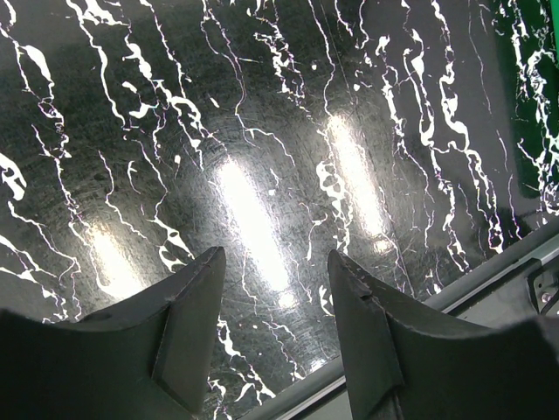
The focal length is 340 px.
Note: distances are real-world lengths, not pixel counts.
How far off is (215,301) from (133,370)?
0.072 m

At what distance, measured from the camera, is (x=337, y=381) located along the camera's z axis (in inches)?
14.94

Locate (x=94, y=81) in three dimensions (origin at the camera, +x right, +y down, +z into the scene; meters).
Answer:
(-0.147, -0.104, 0.267)

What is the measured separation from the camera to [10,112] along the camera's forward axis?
0.825 feet

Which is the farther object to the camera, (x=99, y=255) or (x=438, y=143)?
(x=438, y=143)

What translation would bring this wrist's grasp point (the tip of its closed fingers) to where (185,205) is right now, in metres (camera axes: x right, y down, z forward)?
(-0.082, -0.026, 0.151)

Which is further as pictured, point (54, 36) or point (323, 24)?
point (323, 24)

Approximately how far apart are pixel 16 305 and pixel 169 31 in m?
0.253

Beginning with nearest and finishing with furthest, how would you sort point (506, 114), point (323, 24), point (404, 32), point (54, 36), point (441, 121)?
point (54, 36)
point (323, 24)
point (404, 32)
point (441, 121)
point (506, 114)

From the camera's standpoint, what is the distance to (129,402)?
2.56 inches

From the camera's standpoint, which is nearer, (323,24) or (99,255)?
(99,255)

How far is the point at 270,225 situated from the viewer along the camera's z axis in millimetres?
328

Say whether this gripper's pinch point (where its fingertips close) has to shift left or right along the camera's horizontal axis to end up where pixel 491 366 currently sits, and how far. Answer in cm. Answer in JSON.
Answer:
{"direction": "right", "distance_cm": 2.8}

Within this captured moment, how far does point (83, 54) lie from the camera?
0.860 ft

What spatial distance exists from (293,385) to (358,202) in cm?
20.4

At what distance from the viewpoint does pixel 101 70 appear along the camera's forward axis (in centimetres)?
26.7

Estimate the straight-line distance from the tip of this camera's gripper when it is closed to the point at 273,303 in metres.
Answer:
0.202

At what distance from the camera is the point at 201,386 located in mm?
110

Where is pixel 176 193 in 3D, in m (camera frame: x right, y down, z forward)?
(-0.091, -0.017, 0.297)

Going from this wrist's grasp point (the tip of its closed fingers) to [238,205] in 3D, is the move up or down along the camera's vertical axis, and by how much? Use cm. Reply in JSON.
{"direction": "up", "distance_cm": 2.7}

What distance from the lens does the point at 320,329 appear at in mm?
360

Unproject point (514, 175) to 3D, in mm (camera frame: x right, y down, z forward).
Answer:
(295, -48, 424)

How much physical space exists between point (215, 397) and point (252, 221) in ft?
0.578

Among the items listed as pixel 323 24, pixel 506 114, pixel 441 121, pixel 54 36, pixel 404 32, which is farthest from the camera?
pixel 506 114

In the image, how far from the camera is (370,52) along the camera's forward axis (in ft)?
1.117

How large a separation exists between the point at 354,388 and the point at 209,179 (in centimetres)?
23.6

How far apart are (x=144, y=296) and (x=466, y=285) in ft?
1.427
